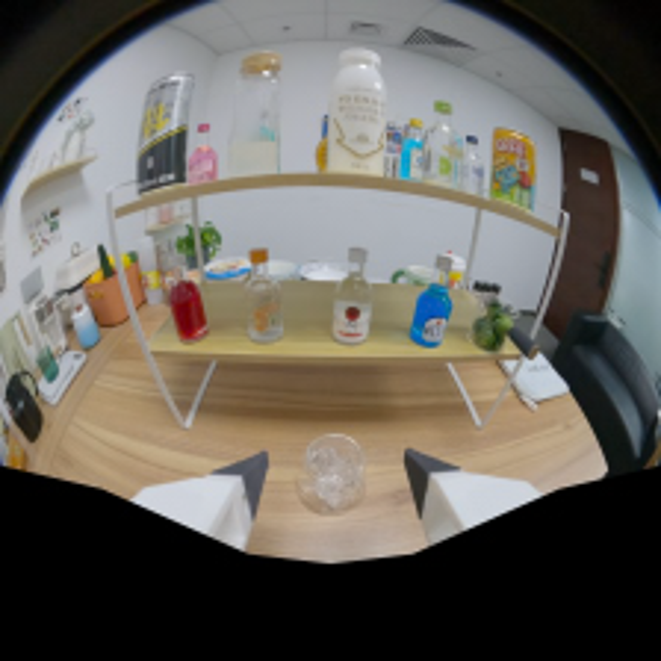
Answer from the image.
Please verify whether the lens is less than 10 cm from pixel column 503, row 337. no
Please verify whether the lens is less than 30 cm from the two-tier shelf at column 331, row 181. yes
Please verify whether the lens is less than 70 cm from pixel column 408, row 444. yes
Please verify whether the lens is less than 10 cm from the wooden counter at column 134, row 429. no
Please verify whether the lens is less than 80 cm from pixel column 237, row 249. no
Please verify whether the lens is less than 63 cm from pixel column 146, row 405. yes
